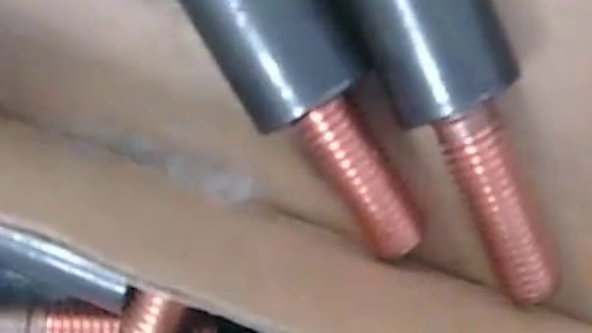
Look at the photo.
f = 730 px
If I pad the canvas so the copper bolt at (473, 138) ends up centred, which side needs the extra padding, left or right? right
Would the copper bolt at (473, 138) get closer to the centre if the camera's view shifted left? no
